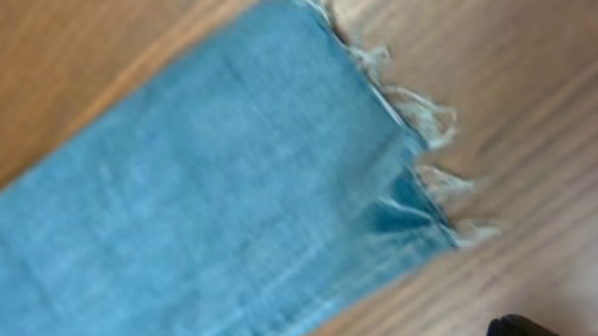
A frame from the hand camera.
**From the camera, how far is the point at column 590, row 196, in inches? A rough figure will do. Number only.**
12

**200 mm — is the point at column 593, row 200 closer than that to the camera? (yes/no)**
No.

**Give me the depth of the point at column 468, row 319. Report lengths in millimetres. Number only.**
335

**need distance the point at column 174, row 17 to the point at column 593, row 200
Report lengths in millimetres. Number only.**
250

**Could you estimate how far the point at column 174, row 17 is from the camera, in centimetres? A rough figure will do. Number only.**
32

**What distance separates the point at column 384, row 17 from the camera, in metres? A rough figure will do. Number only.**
0.30

